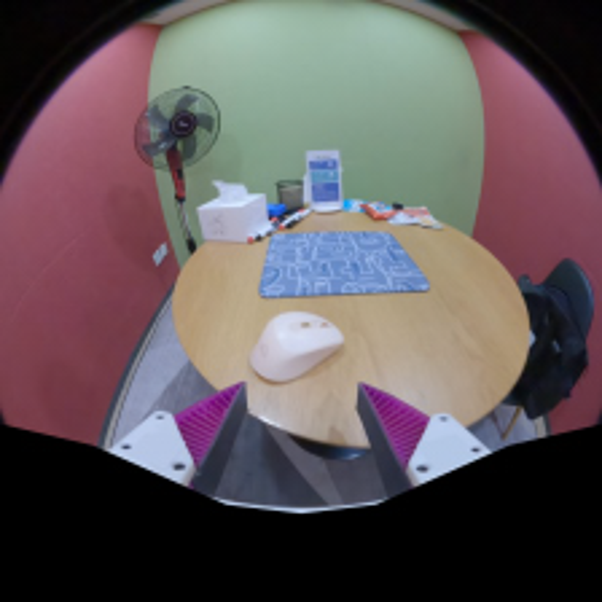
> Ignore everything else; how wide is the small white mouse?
9.3 cm
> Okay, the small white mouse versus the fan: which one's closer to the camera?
the small white mouse
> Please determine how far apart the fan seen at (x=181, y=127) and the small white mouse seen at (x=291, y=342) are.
104.0 cm
